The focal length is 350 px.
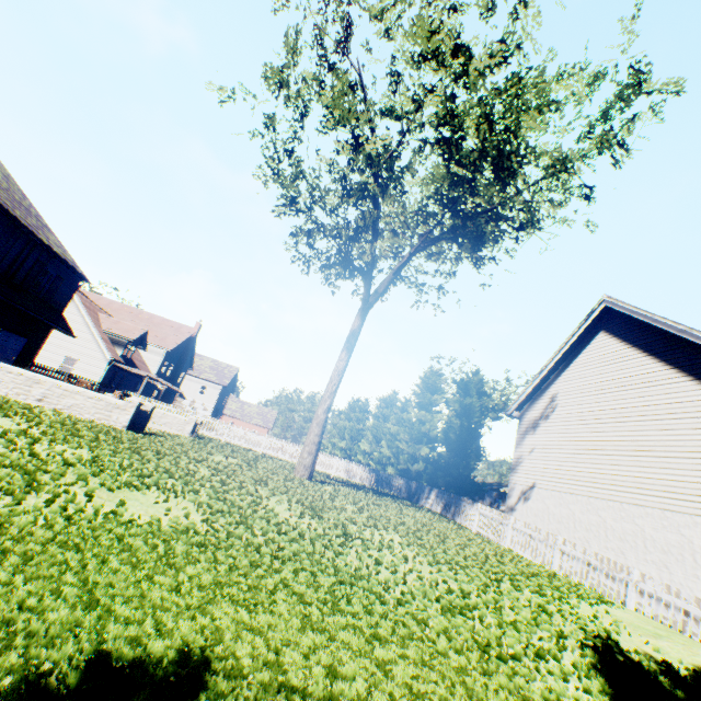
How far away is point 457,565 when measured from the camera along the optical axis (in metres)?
6.94

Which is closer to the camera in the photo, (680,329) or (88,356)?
(680,329)

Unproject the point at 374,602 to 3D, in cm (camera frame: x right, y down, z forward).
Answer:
(29, 309, 429)

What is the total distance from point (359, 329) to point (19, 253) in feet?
55.6

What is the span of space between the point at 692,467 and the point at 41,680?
13.7m

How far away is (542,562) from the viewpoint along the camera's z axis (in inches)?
449

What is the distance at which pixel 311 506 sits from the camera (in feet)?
26.7

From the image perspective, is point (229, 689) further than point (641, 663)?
No

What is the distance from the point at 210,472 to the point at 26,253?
17.2 meters

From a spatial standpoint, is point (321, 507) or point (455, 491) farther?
point (455, 491)

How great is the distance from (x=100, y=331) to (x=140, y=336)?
3.10m

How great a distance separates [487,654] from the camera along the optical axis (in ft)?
13.0

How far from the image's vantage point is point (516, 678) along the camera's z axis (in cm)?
353

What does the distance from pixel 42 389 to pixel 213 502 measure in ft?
29.7

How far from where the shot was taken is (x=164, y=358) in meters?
38.9

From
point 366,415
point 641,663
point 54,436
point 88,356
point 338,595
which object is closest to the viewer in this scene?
point 338,595

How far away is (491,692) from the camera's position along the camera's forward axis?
3246 mm

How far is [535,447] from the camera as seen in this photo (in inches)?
626

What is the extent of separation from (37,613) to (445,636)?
3871mm

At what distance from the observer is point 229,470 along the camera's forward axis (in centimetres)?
964

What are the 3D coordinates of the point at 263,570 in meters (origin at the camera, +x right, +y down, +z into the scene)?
(-1.04, 2.63, 4.20)

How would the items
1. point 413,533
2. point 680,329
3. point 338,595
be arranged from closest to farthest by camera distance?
1. point 338,595
2. point 413,533
3. point 680,329

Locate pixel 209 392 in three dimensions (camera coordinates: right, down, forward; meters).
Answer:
(-22.53, 6.75, 56.09)
